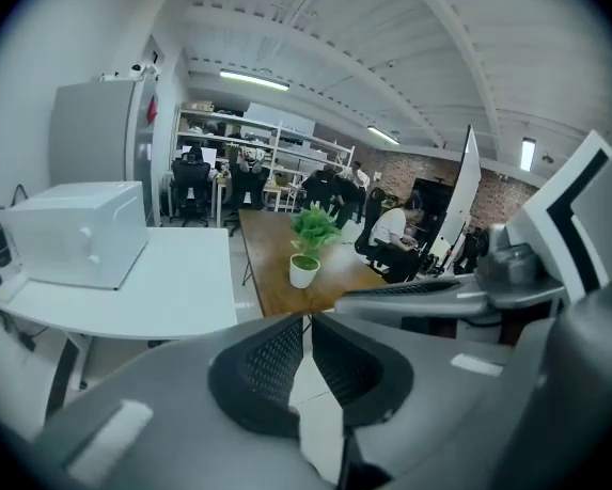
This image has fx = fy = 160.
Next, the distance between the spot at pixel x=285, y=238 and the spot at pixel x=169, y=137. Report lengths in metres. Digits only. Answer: 2.9
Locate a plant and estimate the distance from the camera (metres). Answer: x=309, y=246, 0.5 m
